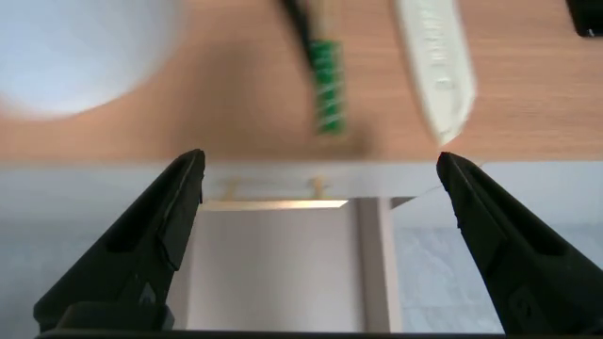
> Estimate the camera's range to the surface at (347, 81). Answer in centimetres.
20.4
> please estimate depth for the knife near (435, 61)
Answer in centimetres.
20.0
> depth of the green handle near (325, 85)
Answer in centimetres.
18.8
> depth of the surface at (415, 299) relative to the surface at (116, 158), how much more
Answer in centimetres.
68.4
> Report the point-to-point distance between the knife near (435, 61) and the green handle near (325, 85). Answer in centimetres.
7.6
